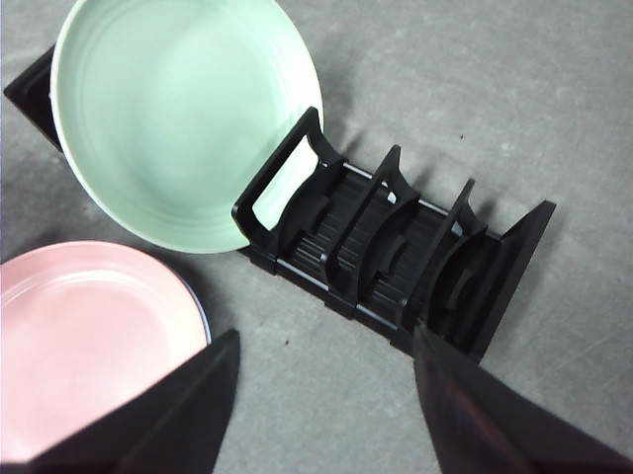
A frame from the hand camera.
**How far apart are point <539, 397> and point <521, 370> in real space, point to point? Report lengths in cm. Roughly is fine. Digits only.**
2

**Depth order question: does point <285, 166> come after point <539, 397> going away from the camera?**
yes

**I'd like the distance from the camera to point <331, 421>. Report lengths in cm. Roughly is fine. Digits only.**
31

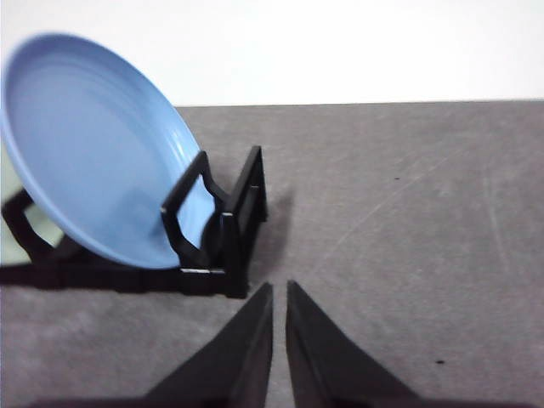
**How far apart are point <142, 142> and point <230, 187> in real space, point to point? Report lengths in cm. Roughly is fine. Digits only.**
12

**Depth order question: does point <230, 187> come after point <530, 241> going away from the camera?**
yes

**I'd like the distance from the camera to point <414, 228>. Report lengths in cm. Roughly is fine. Digits only.**
36

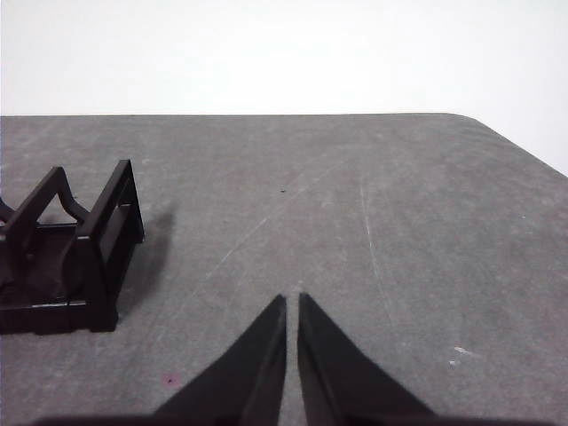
**How far apart are point <151, 239> and point <331, 359> in real space, point to point? Report lengths in cm. Roughly is fine. Digits only.**
32

**Depth order question: does point <126, 201> come after point <247, 19> going away from the camera?**
no

**I'd like the distance from the camera to point <331, 359>. Report lengths in cm. Roughly is fine. Digits only.**
8

